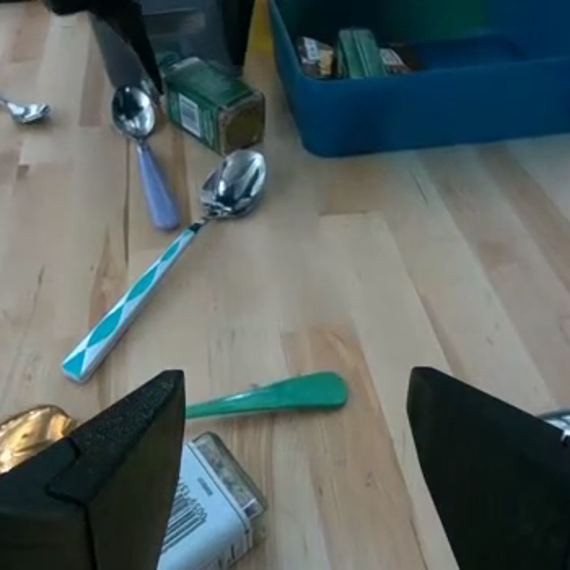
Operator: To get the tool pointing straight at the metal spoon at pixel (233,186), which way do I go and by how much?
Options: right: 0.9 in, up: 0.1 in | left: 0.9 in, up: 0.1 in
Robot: left: 0.9 in, up: 0.1 in
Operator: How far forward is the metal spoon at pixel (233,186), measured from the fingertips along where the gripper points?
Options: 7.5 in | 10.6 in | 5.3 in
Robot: 10.6 in
